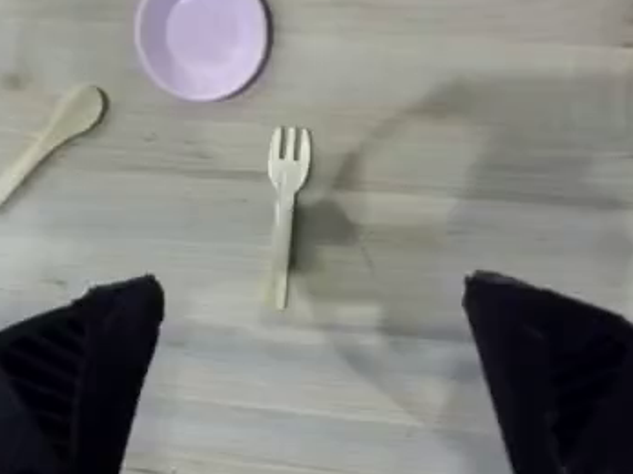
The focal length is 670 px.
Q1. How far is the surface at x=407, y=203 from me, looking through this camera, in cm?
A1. 40 cm

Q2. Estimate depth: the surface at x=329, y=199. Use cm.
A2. 41 cm

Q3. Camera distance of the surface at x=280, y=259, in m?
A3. 0.41 m

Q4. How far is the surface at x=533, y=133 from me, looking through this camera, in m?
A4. 0.39 m

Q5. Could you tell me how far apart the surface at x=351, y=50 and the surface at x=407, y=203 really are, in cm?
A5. 10 cm

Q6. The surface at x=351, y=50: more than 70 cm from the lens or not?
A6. Nope

